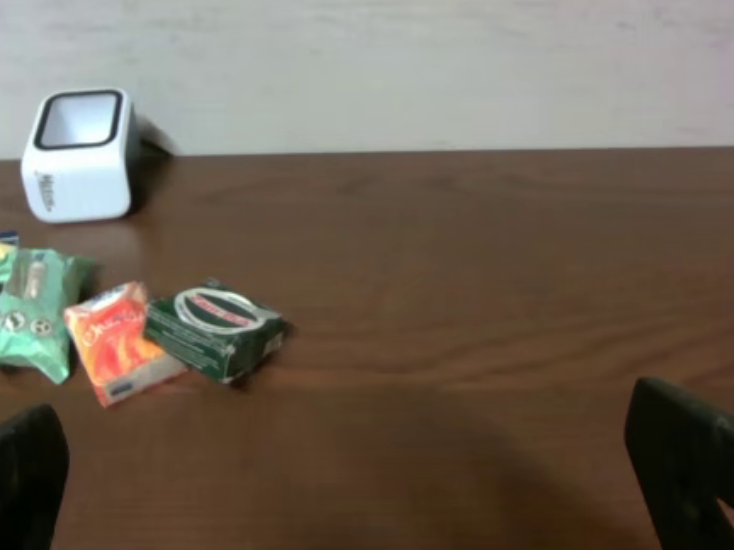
i need the depth for the dark green Zam-Buk ointment box at column 209, row 326
Use a full sentence. The distance between the lens and the dark green Zam-Buk ointment box at column 209, row 326 is 0.313 metres.
Gripper needs to go left or right to reach the dark green Zam-Buk ointment box at column 209, row 326? Use a full sentence. Horizontally, the dark green Zam-Buk ointment box at column 209, row 326 is offset from the gripper to the left.
